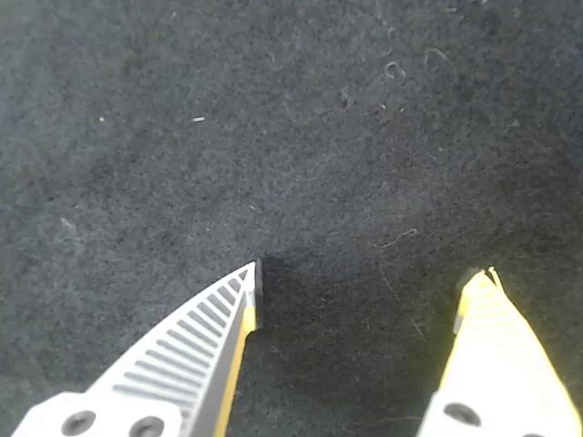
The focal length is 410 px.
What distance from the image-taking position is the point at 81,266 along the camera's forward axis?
0.408 feet

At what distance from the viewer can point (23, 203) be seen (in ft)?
0.401

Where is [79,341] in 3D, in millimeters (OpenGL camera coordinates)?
(-62, -39, -127)

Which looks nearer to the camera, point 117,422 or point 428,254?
point 117,422

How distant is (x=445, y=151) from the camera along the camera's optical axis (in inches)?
4.59

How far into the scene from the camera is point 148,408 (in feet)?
0.233

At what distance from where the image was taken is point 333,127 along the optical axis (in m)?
0.116

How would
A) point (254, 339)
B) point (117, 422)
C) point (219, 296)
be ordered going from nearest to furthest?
point (117, 422) < point (219, 296) < point (254, 339)

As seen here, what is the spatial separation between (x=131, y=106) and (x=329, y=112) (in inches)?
2.20

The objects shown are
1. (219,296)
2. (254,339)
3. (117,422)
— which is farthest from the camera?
(254,339)

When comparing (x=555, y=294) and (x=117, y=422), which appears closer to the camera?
(x=117, y=422)

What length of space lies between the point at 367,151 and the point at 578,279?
0.072 metres

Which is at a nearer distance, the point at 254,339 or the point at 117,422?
the point at 117,422

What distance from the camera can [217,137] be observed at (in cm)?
11.8

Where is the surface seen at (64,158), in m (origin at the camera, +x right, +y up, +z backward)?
(-0.063, 0.016, -0.120)

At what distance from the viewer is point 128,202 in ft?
0.398

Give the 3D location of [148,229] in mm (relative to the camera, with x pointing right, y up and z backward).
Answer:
(-39, -5, -122)

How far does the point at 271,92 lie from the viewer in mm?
116

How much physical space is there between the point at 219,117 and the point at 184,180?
21 millimetres

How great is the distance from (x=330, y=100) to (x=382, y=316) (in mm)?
65

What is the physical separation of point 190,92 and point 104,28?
0.029m

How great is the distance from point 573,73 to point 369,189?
63 millimetres

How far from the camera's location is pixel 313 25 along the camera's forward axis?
11.3cm
